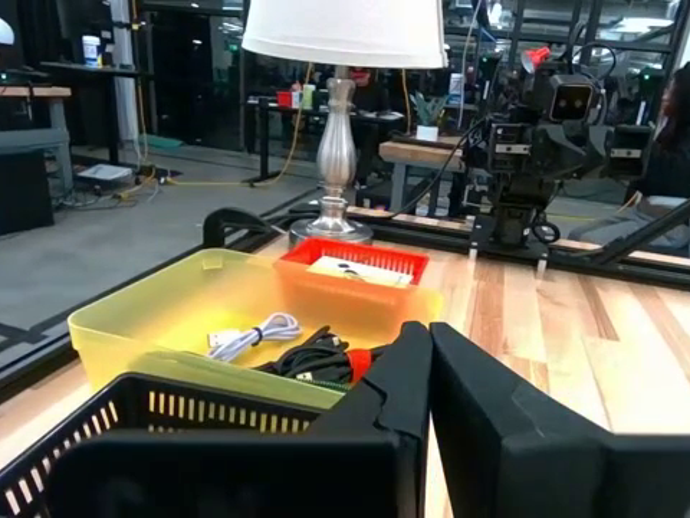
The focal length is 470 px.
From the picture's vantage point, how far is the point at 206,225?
73.4 cm

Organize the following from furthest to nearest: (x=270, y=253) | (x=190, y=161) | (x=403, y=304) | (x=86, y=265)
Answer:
(x=190, y=161)
(x=86, y=265)
(x=270, y=253)
(x=403, y=304)

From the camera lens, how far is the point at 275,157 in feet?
16.248

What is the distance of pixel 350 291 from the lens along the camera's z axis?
46.4cm

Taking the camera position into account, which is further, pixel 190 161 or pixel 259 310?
pixel 190 161

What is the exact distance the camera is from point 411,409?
65 millimetres

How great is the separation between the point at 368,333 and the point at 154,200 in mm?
4042

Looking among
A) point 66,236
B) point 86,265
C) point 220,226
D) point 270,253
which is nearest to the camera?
point 270,253

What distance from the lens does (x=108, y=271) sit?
274.4 cm

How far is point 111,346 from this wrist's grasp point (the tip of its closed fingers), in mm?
291

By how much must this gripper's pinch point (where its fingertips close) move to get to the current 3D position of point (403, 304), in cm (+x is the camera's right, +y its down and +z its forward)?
(3.7, 2.4, 34.0)

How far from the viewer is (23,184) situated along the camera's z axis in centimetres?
319.7

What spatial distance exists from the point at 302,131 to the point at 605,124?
4448mm

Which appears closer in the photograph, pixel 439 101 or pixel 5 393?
pixel 5 393

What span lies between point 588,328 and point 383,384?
20.78 inches

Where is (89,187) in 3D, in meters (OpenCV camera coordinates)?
(-2.025, -0.567, 3.902)

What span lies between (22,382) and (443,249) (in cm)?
56.5

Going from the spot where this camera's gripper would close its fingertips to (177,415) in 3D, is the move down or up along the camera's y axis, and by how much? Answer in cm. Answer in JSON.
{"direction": "down", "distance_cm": 7.9}

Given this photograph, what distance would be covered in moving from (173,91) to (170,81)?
93 millimetres

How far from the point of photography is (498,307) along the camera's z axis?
55.8cm

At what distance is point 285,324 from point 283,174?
14.893 feet

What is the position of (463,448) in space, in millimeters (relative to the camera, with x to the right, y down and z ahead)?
(19, 30, 73)

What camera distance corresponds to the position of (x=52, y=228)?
10.980ft

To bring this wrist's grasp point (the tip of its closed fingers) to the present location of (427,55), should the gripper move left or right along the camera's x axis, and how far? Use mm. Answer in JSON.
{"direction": "right", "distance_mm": 79}

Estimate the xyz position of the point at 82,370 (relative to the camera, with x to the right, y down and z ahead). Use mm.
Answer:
(-214, 91, 399)

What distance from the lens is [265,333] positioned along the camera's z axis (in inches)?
17.43
